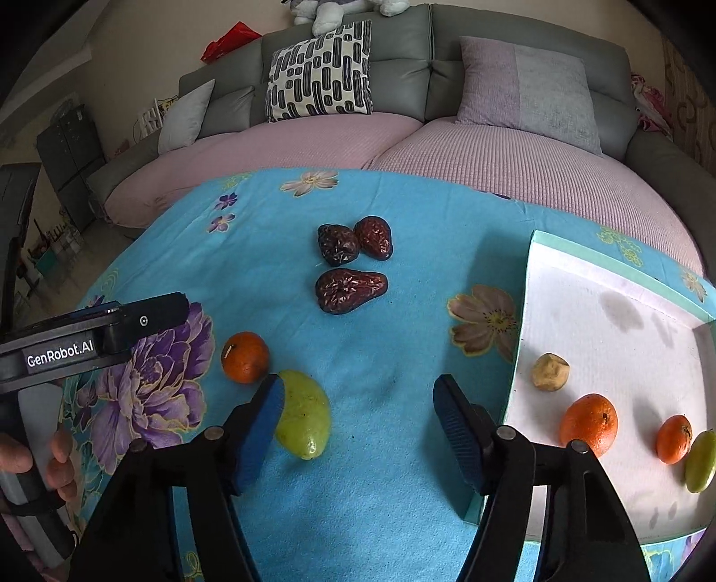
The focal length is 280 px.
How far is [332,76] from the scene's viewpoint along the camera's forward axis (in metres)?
0.613

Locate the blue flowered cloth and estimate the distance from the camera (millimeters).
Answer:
(358,493), 124 millimeters

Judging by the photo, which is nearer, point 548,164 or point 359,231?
point 359,231

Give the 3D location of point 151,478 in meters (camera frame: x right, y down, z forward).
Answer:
(-0.055, 0.046, 0.047)

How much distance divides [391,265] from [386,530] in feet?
0.656

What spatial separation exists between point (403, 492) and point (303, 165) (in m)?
0.526

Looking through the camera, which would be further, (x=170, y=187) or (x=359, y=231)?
(x=170, y=187)

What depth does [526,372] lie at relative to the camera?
5.98 inches

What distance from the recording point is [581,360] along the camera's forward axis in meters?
0.147

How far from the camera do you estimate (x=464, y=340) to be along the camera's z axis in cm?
17.9

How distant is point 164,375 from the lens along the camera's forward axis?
18.5 cm

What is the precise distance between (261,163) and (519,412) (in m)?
0.604

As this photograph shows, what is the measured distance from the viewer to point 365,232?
0.769ft

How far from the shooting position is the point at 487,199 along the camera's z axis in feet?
0.944

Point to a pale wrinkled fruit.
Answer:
[549, 372]

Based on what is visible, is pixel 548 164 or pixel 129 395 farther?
pixel 548 164

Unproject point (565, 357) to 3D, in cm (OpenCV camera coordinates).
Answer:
(14.8, 3.5, 15.1)

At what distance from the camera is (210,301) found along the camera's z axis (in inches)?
9.24

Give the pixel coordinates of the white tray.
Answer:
(604, 286)

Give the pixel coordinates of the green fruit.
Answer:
(304, 413)

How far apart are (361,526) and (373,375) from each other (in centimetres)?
9.4
